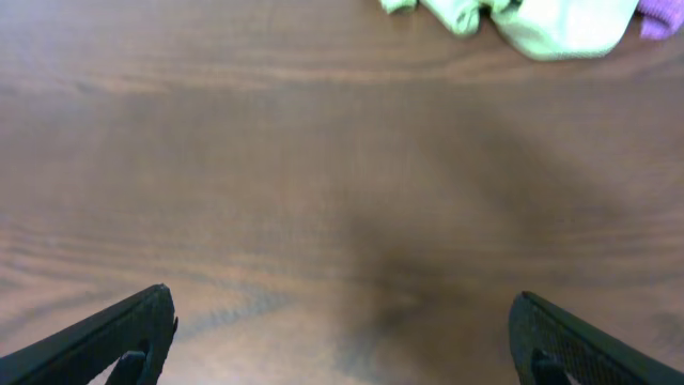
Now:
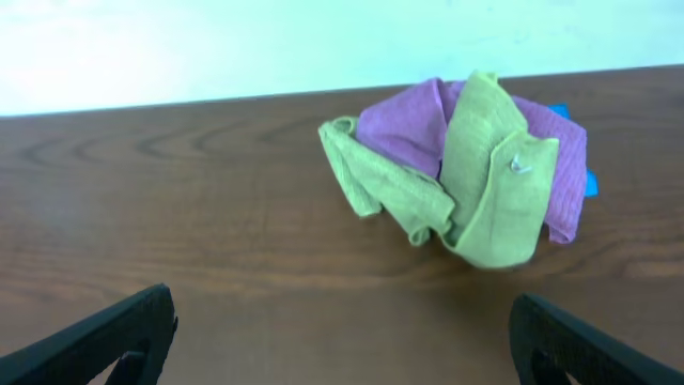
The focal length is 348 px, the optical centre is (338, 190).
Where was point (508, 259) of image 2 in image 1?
[586, 41]
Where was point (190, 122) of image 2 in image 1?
out of view
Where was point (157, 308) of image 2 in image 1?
on the gripper
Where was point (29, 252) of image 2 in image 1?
out of view
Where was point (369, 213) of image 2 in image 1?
[399, 4]
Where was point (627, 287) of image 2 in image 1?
out of view
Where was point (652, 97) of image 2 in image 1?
out of view
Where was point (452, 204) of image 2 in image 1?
out of view
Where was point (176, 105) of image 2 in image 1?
out of view
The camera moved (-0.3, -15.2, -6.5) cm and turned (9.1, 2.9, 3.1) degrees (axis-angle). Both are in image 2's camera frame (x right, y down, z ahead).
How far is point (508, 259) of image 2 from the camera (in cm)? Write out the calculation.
Same point in image 1: (586, 41)
Lens distortion: small
Without the rotation = (586, 41) rotated by (-9.1, -2.9, -3.1) degrees = (542, 95)
Shift in y = 95 − 259 = -164 px
Pixels from centre = 95 − 190 = -95 px
Depth = (focal length × move down − pixels from centre × move ahead) ÷ shift = (348 × (-15.2) − (-95) × (-6.5)) ÷ (-164) = (-5289.6 − 617.5) ÷ (-164) = -5907.1 ÷ (-164) = 36.0 cm
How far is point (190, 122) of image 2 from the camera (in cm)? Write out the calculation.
Same point in image 1: out of view, so can't triangulate
Depth by eye ≈ 57.0 cm
